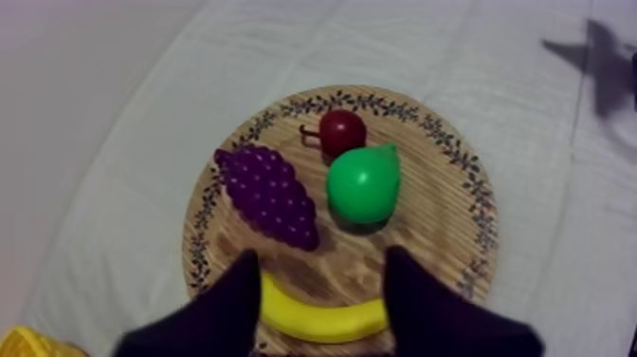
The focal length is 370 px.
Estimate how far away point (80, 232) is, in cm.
44.5
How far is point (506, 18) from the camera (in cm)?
43.0
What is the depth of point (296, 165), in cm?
40.3
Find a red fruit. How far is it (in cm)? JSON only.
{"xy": [341, 134], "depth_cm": 35.3}
